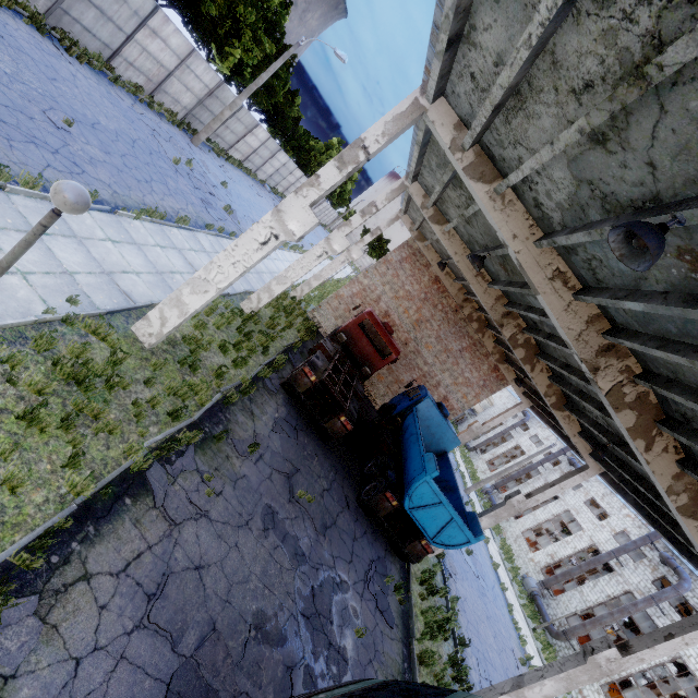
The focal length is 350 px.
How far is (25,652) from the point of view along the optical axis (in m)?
3.76

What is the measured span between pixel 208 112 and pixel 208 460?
2431 cm

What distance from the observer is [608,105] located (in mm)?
3164

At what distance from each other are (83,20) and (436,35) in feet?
56.3

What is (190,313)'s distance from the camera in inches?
304

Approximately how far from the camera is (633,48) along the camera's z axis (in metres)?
2.95

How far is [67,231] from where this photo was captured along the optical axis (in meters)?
8.01

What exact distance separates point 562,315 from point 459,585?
15.3 meters

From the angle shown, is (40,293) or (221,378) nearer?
(40,293)

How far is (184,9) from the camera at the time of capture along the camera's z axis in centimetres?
2144

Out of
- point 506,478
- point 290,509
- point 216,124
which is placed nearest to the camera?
point 290,509

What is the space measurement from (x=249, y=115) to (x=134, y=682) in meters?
30.3

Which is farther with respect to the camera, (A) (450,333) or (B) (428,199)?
(A) (450,333)

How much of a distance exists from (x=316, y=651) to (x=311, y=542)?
2240 mm

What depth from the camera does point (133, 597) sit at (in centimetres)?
493

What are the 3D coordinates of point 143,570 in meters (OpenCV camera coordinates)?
(-3.09, 3.33, 5.24)

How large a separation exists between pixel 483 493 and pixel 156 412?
4028 centimetres

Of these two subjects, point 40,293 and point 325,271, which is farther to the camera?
point 325,271

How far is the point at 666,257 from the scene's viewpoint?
4.31 meters

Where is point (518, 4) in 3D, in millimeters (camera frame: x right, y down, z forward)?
(1763, -3578, 3629)

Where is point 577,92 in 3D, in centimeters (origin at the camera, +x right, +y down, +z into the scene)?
(246, -276, 375)

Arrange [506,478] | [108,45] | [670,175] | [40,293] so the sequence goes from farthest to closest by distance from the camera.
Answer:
1. [506,478]
2. [108,45]
3. [40,293]
4. [670,175]

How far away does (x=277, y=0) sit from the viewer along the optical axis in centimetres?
2255
